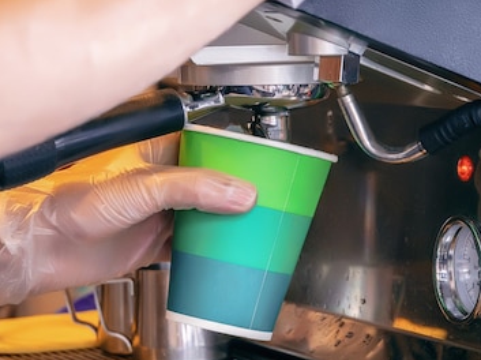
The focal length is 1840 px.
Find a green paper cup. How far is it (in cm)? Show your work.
Position in the image: (250, 240)
Endpoints: (214, 330), (271, 142)
Size in the image = √((271 - 214)² + (330 - 142)²) = 196 px
Physical size ≈ 10.5 cm
Depth = focal length × physical size / size in the image = 1840 × 10.5 / 196 = 98.6 cm
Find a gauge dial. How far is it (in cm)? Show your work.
Position in the image: (462, 269)
Endpoints: (461, 217), (465, 321)
Size in the image = √((465 - 461)² + (321 - 217)²) = 104 px
Physical size ≈ 5.7 cm
Depth = focal length × physical size / size in the image = 1840 × 5.7 / 104 = 100.8 cm
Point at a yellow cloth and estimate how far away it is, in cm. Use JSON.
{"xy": [12, 334], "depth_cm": 127.9}
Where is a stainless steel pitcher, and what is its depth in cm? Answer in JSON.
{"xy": [151, 323], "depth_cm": 119.6}
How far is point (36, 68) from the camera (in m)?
0.786
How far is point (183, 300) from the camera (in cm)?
98.7
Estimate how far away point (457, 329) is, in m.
1.017
